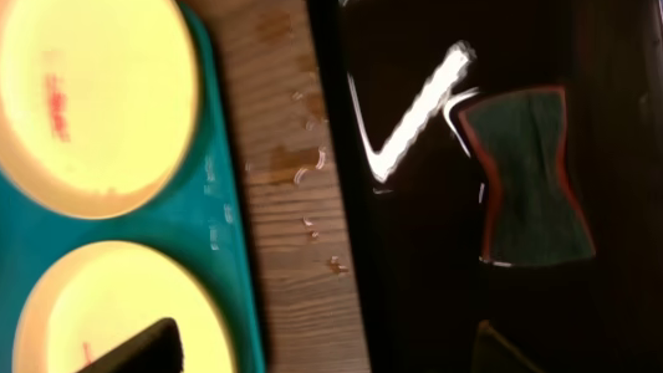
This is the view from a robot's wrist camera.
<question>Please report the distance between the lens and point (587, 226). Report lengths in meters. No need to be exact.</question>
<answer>About 0.21 meters.</answer>
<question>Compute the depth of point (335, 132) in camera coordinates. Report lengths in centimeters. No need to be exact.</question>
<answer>24 centimeters or so.</answer>
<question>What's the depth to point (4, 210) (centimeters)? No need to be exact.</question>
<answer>It's roughly 33 centimeters from the lens.</answer>
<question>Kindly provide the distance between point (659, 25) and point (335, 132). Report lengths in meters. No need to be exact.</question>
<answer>It's about 0.18 meters.</answer>
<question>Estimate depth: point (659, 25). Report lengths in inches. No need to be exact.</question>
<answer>I'd say 8 inches.</answer>
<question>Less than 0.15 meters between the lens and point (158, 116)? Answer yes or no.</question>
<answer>no</answer>
